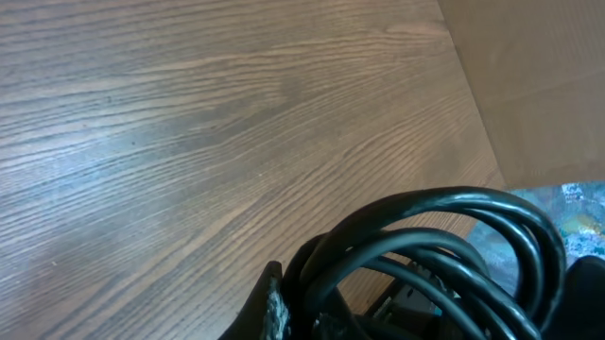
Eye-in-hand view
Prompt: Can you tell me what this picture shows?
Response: A coiled black cable is at the gripper above a brown wood-grain surface, with a piece of plain brown material and something shiny and bluish off to the right.

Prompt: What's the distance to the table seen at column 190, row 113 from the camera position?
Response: 31.5 cm.

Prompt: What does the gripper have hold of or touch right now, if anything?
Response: A bundle of black cable

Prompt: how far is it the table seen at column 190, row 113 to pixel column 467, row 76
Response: 67.1 cm.

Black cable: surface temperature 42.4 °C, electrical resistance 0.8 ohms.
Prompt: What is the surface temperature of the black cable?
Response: 42.4 °C

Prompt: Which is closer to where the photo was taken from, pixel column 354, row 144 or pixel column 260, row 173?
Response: Pixel column 260, row 173.

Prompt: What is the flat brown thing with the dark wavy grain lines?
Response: It is a wood-grain tabletop.

